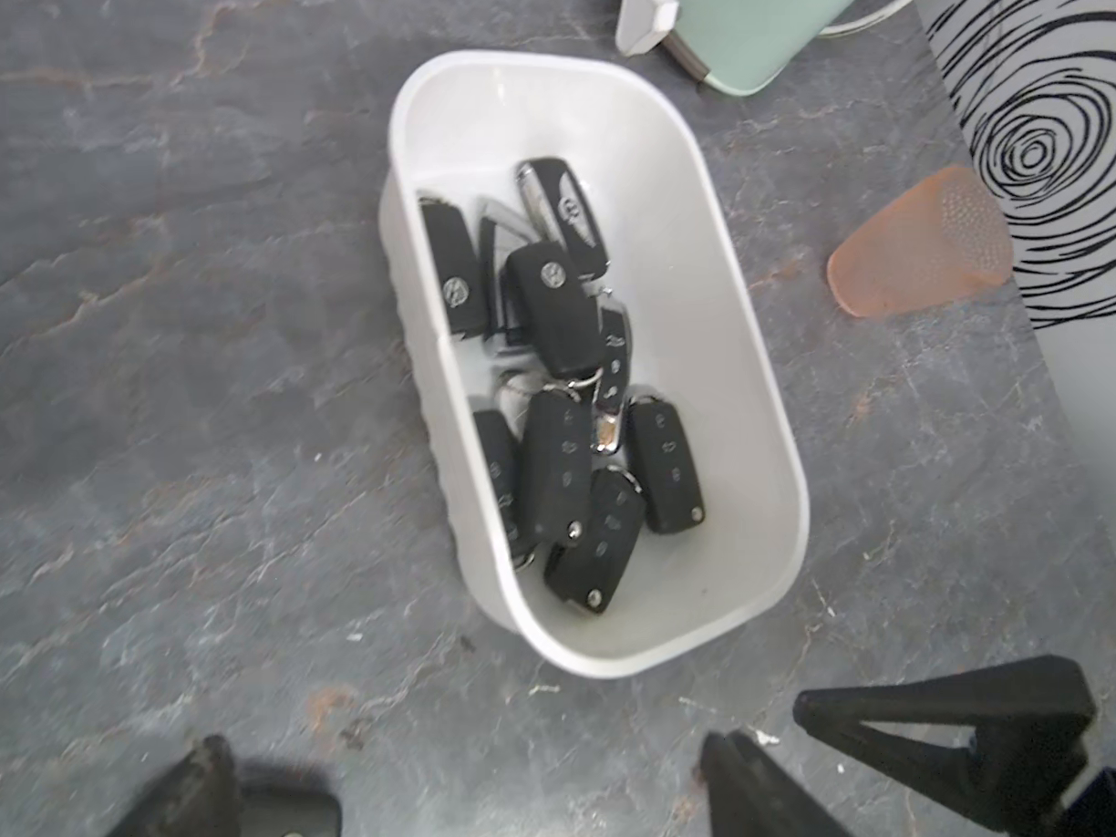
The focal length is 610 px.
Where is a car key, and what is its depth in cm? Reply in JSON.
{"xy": [661, 459], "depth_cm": 31.4}
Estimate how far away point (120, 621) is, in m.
0.220
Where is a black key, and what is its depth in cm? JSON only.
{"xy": [558, 205], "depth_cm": 32.3}
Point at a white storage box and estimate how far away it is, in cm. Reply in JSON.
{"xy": [485, 109], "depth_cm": 29.7}
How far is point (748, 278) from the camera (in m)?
0.397
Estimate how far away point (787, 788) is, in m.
0.078
